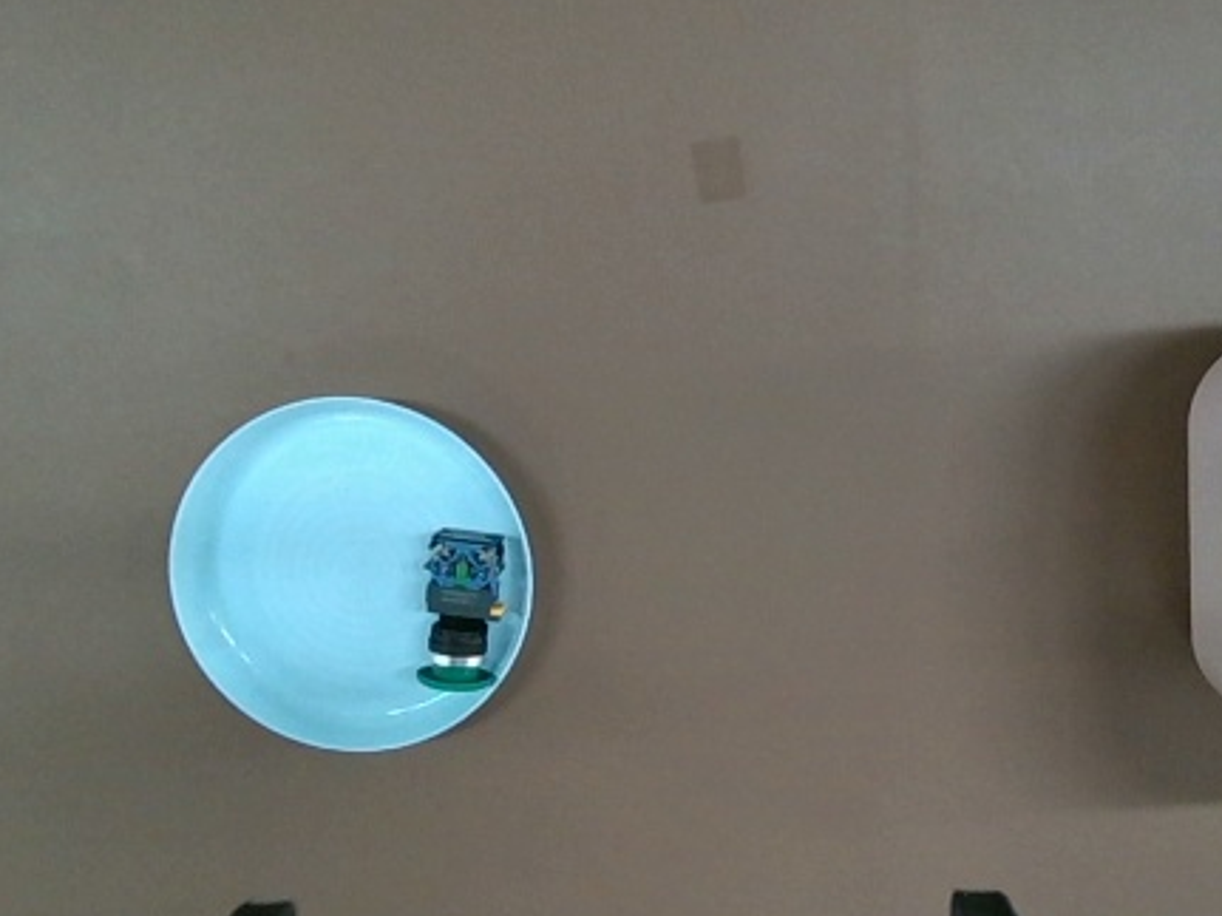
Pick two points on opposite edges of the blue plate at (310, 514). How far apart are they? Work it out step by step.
True span ≈ 18.3 cm
Edge pixels: (351, 398), (351, 750)
Span in pixels = 750 - 398 = 352 px
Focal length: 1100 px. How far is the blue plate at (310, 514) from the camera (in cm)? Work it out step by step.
Distance = focal length · true span / span in pixels = 1100 · 18.3 / 352 = 57.2 cm
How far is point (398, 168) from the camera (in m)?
0.541
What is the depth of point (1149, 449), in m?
0.562
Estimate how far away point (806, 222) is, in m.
0.545
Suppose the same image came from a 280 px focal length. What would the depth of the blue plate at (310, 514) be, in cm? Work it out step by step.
Distance = focal length · true span / span in pixels = 280 · 18.3 / 352 = 14.6 cm
